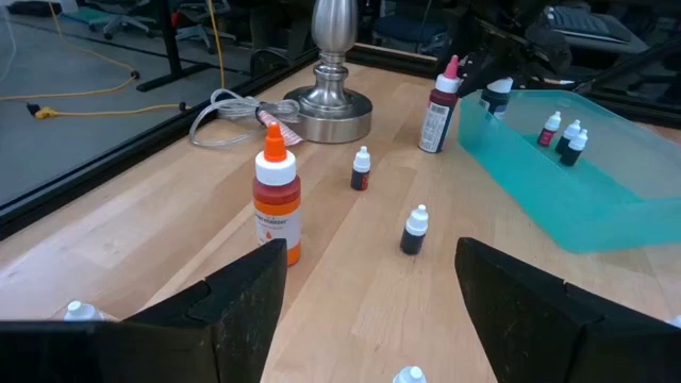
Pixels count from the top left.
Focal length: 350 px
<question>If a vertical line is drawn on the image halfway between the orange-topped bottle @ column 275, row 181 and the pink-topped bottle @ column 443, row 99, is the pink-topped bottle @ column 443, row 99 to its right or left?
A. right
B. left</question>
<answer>A</answer>
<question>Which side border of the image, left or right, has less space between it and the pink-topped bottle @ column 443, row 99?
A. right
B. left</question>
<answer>A</answer>
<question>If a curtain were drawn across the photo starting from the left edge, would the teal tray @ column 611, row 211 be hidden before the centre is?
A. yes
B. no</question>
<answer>B</answer>
